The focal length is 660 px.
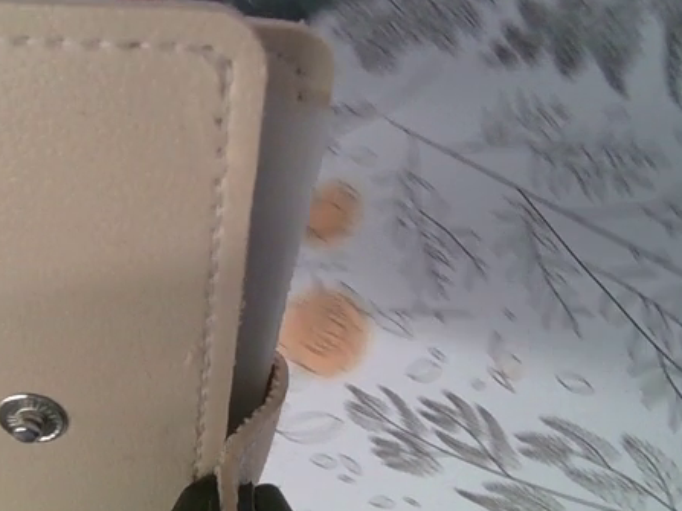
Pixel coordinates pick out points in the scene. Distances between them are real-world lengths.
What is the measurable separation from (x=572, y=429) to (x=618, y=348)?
24 mm

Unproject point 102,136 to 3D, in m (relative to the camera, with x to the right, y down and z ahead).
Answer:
(-0.023, -0.012, 0.062)

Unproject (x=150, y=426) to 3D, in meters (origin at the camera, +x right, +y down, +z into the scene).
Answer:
(-0.025, 0.023, 0.083)

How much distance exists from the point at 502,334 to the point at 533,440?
0.029 meters

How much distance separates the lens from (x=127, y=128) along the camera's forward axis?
0.062 m

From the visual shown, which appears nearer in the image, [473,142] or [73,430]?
[73,430]

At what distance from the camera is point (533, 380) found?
0.185m

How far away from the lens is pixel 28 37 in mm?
56

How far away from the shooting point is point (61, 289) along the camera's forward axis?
0.070m

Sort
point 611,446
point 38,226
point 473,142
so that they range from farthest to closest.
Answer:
point 473,142 → point 611,446 → point 38,226

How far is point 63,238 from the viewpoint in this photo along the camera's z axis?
67 mm

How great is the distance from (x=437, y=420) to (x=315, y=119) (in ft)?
0.424

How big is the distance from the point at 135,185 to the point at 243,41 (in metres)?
0.018

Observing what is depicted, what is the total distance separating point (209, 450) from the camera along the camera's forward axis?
3.49 inches

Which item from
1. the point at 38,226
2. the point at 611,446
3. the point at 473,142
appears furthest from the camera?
the point at 473,142

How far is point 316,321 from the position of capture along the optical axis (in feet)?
0.699

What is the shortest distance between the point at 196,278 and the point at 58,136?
21 mm

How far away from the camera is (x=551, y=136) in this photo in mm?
195

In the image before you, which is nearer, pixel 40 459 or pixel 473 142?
pixel 40 459

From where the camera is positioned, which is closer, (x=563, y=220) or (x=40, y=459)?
(x=40, y=459)

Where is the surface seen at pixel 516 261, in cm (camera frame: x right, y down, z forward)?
(4.7, 0.2, 19.2)

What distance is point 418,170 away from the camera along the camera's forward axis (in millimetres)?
209
